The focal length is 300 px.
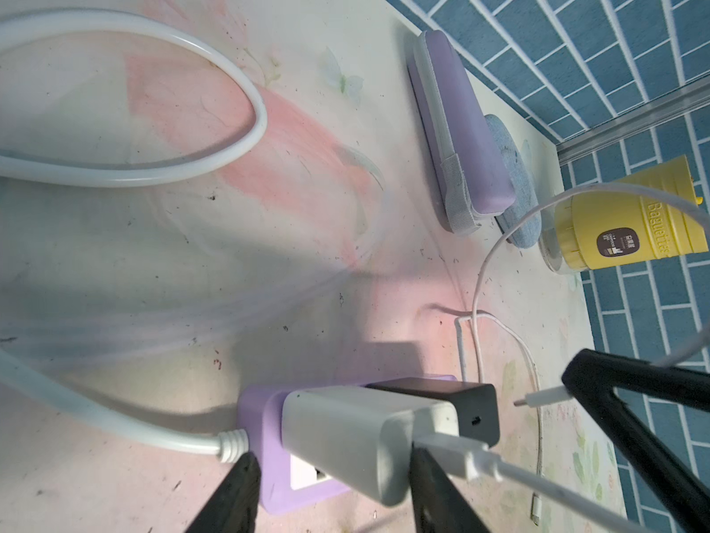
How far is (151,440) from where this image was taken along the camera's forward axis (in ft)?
0.377

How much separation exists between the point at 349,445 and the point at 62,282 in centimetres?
12.4

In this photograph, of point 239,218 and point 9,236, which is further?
point 239,218

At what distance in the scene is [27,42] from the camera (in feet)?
0.383

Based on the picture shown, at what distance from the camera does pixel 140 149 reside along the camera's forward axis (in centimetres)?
13.7

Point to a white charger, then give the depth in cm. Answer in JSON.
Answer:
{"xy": [345, 433], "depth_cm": 9.8}

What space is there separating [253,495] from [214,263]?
10.3cm

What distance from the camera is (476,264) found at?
333 millimetres

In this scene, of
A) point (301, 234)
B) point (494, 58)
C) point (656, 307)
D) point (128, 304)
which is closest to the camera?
point (128, 304)

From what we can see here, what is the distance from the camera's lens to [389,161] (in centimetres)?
26.5

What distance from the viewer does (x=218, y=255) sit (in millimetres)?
151

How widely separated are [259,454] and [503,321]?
311mm

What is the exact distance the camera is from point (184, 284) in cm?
13.7

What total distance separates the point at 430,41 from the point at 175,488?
0.355 metres

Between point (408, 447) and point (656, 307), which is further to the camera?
point (656, 307)

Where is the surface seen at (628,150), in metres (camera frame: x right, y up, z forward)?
(0.498, 0.196, 0.598)

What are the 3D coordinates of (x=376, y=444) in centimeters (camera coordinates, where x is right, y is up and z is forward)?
(0.6, -5.1, 8.8)

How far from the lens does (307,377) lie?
0.171 meters
